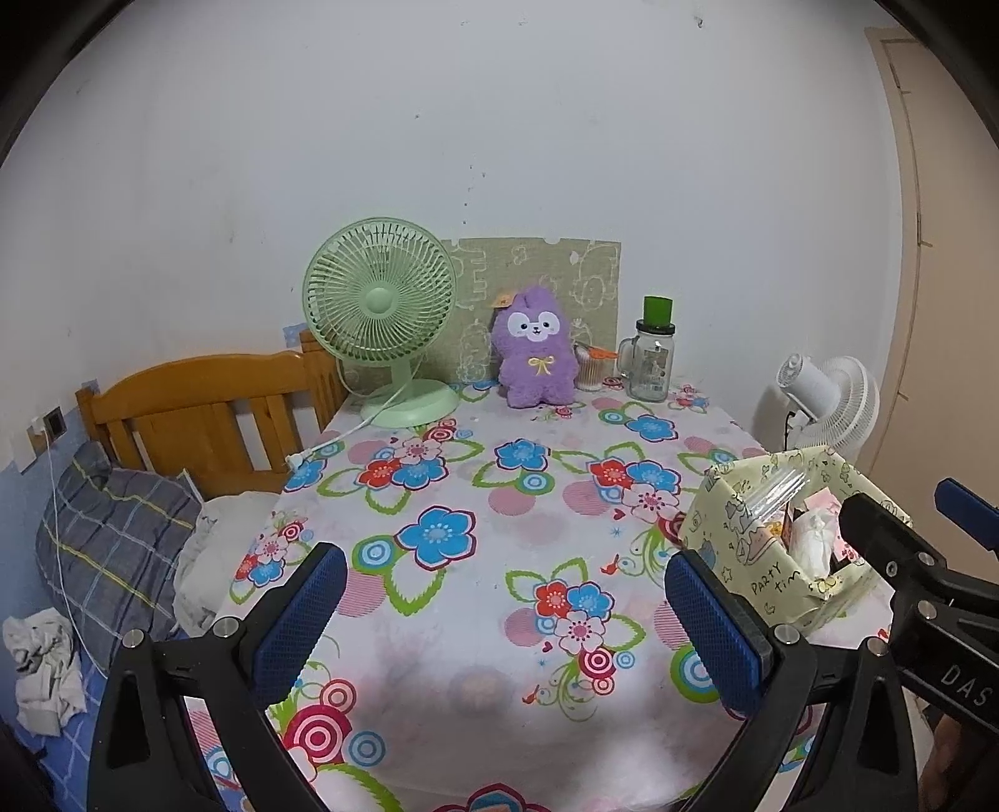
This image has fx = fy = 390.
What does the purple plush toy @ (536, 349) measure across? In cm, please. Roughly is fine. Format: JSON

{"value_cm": 13}

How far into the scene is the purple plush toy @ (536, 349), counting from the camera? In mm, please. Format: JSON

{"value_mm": 629}

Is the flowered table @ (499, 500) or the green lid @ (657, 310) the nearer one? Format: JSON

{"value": "flowered table"}

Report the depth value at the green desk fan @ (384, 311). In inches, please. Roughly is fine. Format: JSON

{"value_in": 18}

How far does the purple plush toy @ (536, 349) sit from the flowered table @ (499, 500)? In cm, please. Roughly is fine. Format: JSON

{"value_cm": 30}

